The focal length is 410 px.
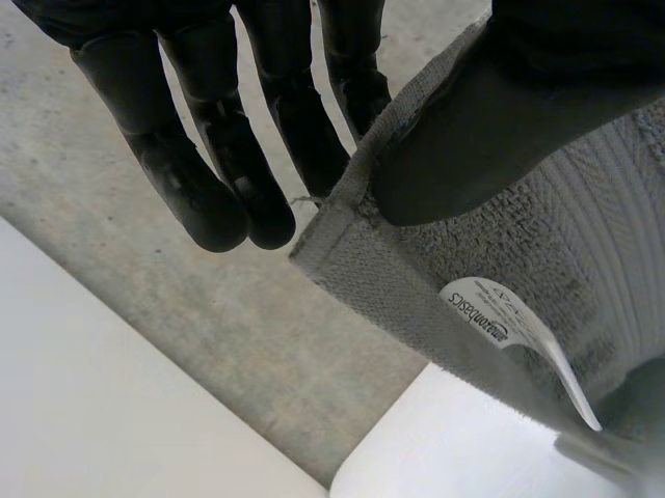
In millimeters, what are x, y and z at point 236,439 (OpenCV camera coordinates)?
(-149, 288, 623)

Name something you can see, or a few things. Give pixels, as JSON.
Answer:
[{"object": "white label", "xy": [498, 316]}]

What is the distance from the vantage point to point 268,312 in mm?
684

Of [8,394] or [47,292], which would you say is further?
[47,292]

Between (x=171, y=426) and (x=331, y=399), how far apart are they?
26.1 cm

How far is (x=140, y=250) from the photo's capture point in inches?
26.28

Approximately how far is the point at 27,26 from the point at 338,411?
31.58 inches

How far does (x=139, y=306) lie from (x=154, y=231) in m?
0.126

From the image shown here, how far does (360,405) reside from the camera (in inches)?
27.41

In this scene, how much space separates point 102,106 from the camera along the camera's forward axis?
65.6 centimetres

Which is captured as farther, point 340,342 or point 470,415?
point 340,342

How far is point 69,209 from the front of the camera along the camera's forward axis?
0.657 m

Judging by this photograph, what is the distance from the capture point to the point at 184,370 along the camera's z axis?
0.672 metres

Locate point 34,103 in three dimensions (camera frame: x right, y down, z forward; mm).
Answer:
(-477, -239, 646)

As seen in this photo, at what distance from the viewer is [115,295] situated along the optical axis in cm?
66.6

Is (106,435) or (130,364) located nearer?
(106,435)

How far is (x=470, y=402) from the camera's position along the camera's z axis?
1.689 feet

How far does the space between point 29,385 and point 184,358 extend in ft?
0.776
